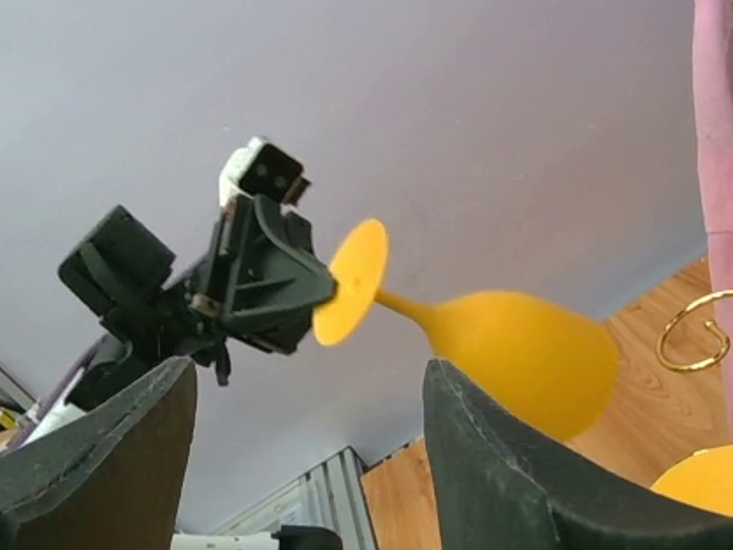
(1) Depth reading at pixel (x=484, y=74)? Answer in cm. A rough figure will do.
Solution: Roughly 83 centimetres.
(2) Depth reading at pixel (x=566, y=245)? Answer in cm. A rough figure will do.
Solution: Roughly 94 centimetres.
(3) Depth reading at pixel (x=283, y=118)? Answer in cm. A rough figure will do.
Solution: Roughly 81 centimetres.
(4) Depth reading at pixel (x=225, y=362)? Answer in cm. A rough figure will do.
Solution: Roughly 55 centimetres.
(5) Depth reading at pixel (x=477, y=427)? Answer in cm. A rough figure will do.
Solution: Roughly 10 centimetres.
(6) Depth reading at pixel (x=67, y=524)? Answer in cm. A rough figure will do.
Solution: Roughly 8 centimetres.
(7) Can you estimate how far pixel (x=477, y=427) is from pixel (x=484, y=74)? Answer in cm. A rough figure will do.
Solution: Roughly 79 centimetres.
